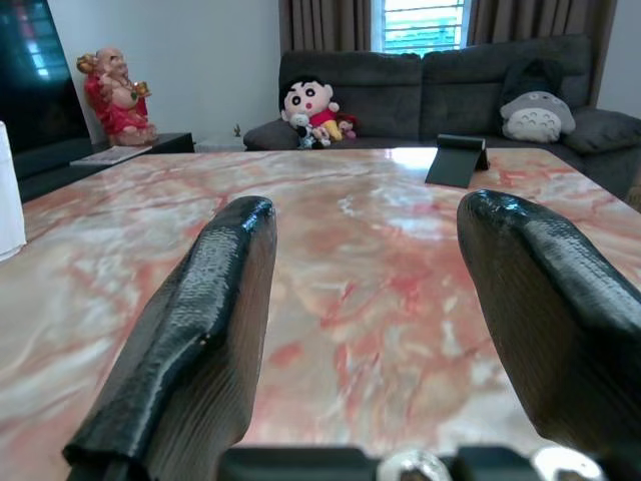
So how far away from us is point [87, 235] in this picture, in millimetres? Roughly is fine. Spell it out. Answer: five hundred twenty millimetres
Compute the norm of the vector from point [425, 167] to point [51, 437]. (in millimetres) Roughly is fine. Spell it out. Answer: six hundred fifteen millimetres
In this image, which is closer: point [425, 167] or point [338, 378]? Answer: point [338, 378]
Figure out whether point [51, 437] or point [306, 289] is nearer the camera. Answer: point [51, 437]
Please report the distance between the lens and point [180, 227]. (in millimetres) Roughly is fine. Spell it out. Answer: five hundred twenty-one millimetres
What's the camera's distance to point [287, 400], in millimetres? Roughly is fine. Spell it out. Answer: two hundred fifty-four millimetres
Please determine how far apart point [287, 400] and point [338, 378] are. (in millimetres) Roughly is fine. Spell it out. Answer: thirty-six millimetres
